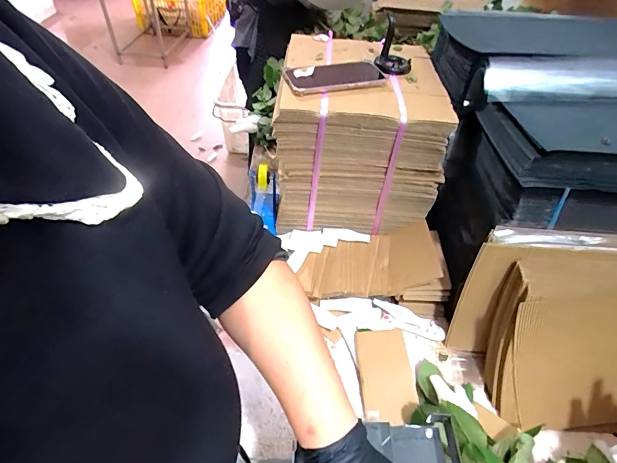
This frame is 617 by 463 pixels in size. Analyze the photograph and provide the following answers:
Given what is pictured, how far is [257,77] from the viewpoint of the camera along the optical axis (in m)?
1.35

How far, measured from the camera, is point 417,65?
26.81 inches

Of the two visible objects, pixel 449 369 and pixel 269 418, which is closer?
pixel 269 418

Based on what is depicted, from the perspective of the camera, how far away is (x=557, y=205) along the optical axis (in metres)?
0.48

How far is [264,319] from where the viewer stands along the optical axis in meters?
0.31

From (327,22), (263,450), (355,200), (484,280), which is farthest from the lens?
(327,22)

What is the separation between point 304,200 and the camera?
668 millimetres

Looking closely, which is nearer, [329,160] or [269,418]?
[269,418]

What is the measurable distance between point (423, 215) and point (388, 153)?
165 millimetres

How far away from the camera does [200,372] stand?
190mm

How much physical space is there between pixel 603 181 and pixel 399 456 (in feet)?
1.38

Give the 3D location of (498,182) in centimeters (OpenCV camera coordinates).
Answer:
(28.3, -7.4, 53.5)

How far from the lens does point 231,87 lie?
2597mm

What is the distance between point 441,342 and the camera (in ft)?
2.00

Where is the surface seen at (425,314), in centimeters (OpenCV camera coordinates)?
(21.3, 15.1, 65.7)

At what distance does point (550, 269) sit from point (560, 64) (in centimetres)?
32.7

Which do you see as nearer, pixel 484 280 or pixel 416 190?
pixel 484 280

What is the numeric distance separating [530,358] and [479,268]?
144 millimetres

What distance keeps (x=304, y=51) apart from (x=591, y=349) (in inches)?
27.04

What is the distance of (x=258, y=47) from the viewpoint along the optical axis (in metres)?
1.33

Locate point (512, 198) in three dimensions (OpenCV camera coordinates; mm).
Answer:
(281, -45, 494)

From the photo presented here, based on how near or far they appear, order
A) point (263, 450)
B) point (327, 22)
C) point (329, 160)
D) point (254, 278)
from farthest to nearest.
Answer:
1. point (327, 22)
2. point (329, 160)
3. point (263, 450)
4. point (254, 278)

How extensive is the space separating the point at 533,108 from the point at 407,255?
0.31m
